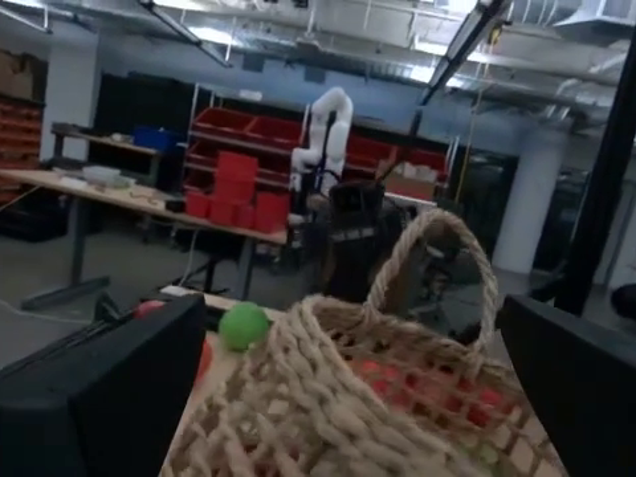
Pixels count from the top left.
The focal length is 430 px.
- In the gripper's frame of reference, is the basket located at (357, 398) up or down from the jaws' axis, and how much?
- down: 73 mm
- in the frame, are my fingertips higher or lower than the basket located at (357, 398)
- higher
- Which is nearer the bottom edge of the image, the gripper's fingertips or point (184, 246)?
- the gripper's fingertips
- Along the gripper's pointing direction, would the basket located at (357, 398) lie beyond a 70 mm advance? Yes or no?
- no
